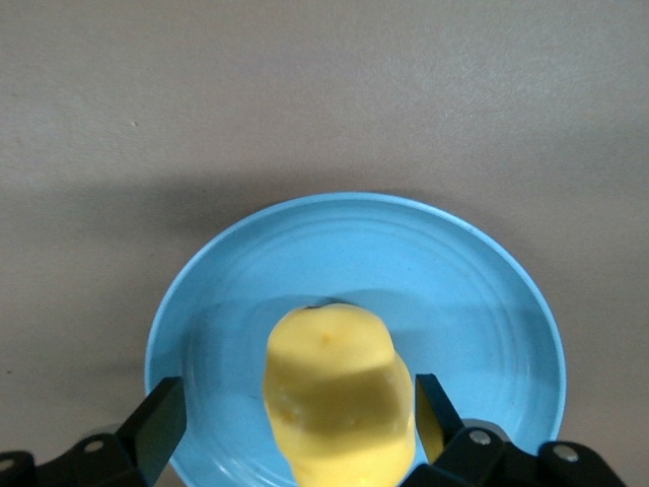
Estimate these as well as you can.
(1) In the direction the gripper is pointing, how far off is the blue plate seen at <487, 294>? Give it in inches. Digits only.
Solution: 0.6
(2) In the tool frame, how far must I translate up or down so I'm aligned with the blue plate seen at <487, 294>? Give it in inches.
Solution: up: 1.4
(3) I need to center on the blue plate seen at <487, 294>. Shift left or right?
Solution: right
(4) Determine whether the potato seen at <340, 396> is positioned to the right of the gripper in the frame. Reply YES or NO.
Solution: YES
